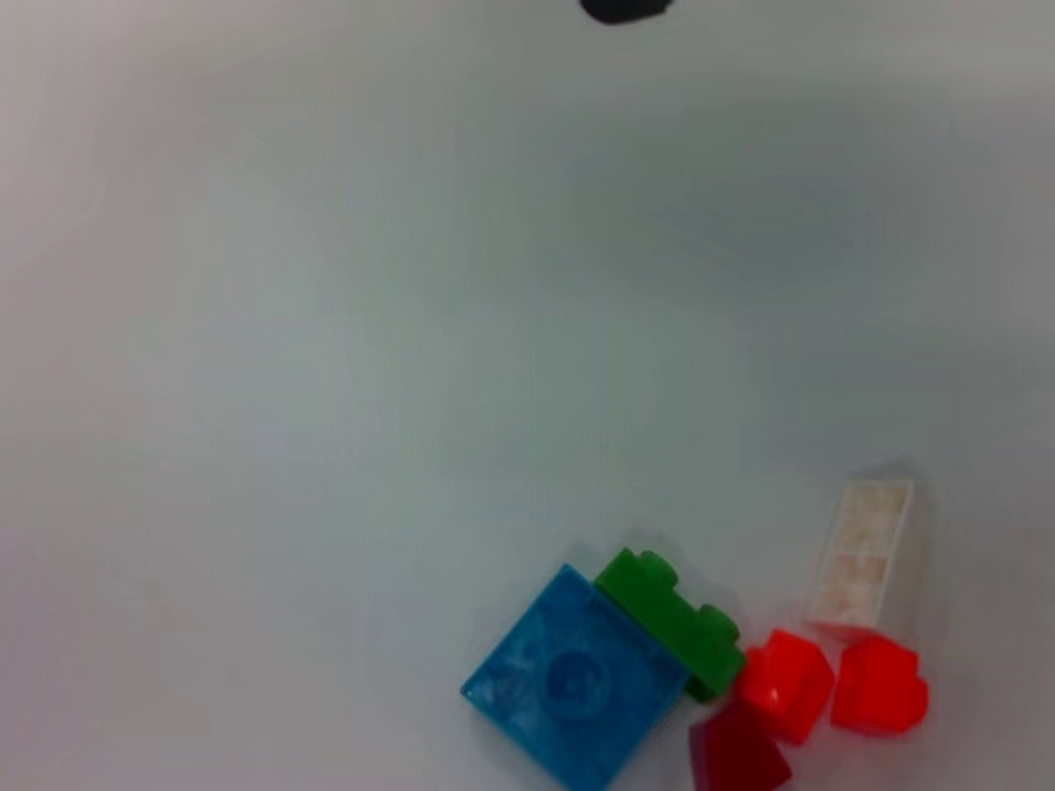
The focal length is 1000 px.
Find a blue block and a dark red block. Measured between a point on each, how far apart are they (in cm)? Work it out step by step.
Blue block: at (576, 697), depth ≈ 18.9 cm
Dark red block: at (737, 760), depth ≈ 18.9 cm
Gap across the image ≈ 3.3 cm
Depth gap = 18.9 − 18.9 = 0.0 cm
Distance = √(gap across the image² + depth gap²) = √(3.3² + 0.0²) = 3.3 cm
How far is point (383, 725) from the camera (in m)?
0.19
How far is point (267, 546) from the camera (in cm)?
20.5
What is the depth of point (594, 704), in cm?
18.8
